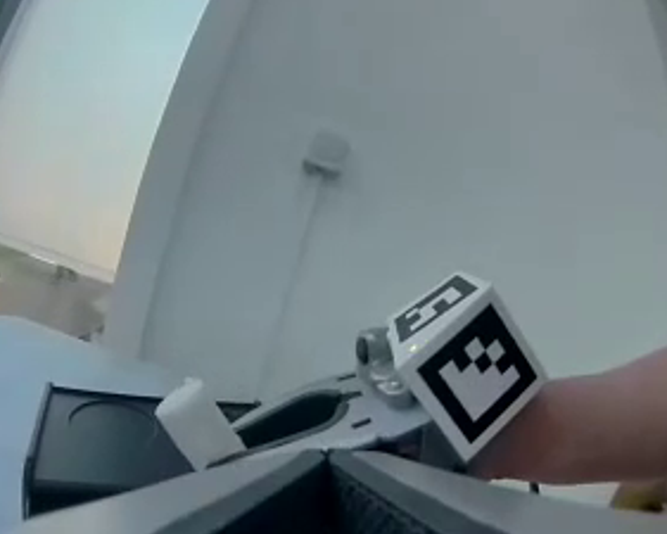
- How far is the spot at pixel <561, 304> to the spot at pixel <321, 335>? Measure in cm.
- 65.8 cm
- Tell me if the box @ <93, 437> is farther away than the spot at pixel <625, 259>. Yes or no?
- No
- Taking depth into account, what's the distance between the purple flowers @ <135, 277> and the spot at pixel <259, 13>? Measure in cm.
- No purple flowers visible
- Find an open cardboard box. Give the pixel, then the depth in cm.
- Not found
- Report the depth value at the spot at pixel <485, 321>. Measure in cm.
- 16.8 cm
